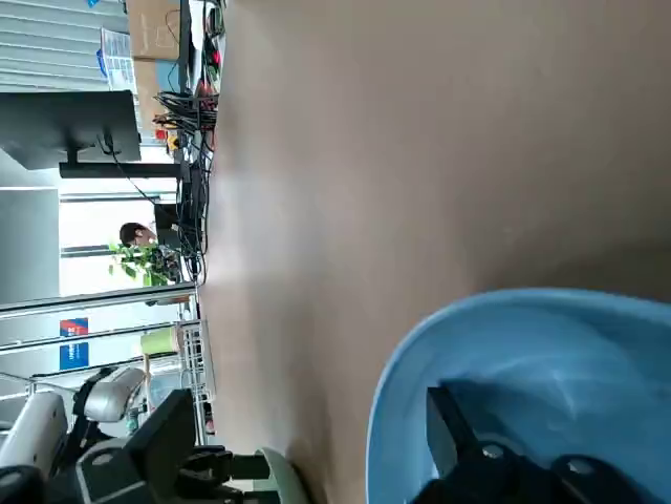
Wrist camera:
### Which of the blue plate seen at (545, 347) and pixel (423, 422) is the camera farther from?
I'd go with pixel (423, 422).

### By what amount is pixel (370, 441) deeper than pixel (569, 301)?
0.059 m.

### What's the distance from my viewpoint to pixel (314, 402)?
About 0.319 m.

